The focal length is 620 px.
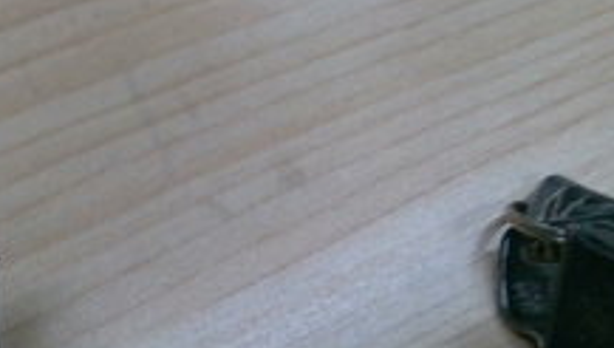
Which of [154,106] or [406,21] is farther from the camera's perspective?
[406,21]

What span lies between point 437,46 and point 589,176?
0.041m

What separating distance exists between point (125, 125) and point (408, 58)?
6.3 centimetres

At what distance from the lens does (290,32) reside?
0.139m

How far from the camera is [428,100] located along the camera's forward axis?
13.5 cm

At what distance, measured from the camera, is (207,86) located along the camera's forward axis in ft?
0.420

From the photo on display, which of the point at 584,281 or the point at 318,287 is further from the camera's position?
the point at 318,287

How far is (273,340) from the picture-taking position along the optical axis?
4.04 inches

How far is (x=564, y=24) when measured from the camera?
0.152 meters

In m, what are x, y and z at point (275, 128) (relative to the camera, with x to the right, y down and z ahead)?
(-0.007, -0.009, 0.125)

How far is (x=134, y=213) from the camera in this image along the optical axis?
0.363 ft

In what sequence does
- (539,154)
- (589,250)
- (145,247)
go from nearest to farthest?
(589,250)
(145,247)
(539,154)

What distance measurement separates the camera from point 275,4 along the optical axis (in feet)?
0.469

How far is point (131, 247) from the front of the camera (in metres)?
0.107

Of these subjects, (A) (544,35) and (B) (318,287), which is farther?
(A) (544,35)

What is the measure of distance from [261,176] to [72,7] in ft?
0.197

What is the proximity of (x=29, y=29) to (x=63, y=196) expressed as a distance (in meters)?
0.043

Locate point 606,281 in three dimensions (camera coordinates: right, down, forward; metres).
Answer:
(0.037, 0.014, 0.082)

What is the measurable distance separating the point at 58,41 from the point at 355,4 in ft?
0.220

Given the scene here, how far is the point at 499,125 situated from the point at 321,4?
1.86 inches

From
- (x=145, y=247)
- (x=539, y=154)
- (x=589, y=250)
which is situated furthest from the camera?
(x=539, y=154)

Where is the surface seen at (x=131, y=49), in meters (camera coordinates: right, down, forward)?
(-0.038, -0.027, 0.130)

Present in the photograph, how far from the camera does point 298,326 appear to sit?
105mm
